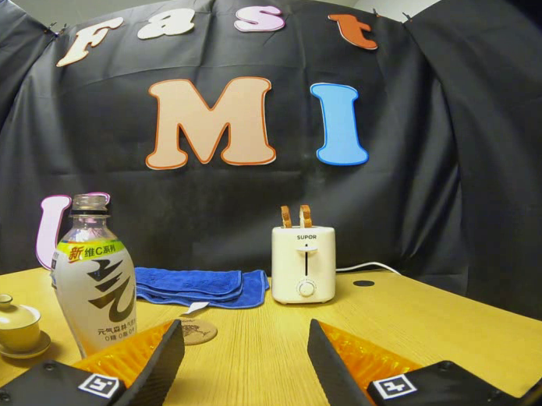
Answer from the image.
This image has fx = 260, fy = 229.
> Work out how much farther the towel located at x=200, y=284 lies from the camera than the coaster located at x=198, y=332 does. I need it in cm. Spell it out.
Eighteen centimetres.
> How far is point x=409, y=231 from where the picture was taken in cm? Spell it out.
Sixty-four centimetres.
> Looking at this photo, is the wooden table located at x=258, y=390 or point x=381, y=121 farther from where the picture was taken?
Point x=381, y=121.
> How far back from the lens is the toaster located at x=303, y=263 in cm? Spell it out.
Forty-one centimetres.
